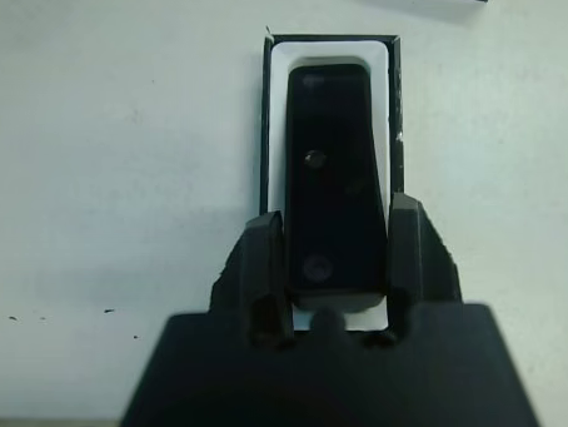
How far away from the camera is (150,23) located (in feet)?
0.540

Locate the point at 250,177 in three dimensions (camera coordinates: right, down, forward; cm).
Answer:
(-1.3, -1.4, 15.0)

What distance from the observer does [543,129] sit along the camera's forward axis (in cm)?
13.9

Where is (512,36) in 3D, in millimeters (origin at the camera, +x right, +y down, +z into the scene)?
(95, -74, 146)

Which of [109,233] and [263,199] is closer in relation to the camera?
[263,199]

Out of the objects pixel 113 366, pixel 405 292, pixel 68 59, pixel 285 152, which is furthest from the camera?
pixel 68 59

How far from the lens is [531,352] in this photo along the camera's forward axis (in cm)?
12.8

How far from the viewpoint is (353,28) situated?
0.507ft

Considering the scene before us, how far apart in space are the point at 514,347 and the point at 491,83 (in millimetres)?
106

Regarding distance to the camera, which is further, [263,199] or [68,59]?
[68,59]

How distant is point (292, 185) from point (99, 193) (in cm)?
8.3

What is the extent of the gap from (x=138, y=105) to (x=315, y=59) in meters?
0.076

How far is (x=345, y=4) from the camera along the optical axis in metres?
0.156

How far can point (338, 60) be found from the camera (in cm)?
12.9

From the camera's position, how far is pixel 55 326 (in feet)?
0.494

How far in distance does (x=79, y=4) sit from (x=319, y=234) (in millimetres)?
146

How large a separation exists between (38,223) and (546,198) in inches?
7.85

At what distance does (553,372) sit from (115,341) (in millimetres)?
165

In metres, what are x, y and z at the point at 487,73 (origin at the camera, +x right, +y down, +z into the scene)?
(0.084, -0.058, 0.145)

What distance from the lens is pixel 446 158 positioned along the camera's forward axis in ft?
0.468

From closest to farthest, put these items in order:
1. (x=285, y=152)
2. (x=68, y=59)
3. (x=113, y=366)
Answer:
(x=285, y=152) → (x=113, y=366) → (x=68, y=59)

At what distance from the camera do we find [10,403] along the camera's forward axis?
14.9 centimetres

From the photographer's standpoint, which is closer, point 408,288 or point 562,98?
point 408,288
